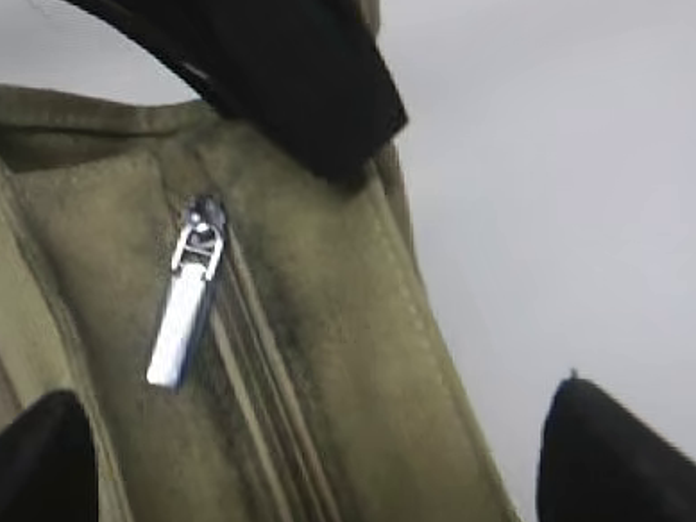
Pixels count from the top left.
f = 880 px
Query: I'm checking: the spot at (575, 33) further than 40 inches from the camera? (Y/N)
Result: N
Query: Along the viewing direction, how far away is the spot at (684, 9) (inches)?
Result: 18.7 inches
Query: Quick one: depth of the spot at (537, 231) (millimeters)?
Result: 408 millimeters
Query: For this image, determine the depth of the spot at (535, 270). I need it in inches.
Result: 15.7 inches
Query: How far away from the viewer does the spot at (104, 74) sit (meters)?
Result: 0.398 meters
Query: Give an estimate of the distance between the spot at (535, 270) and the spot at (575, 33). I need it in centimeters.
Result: 14.0 centimeters
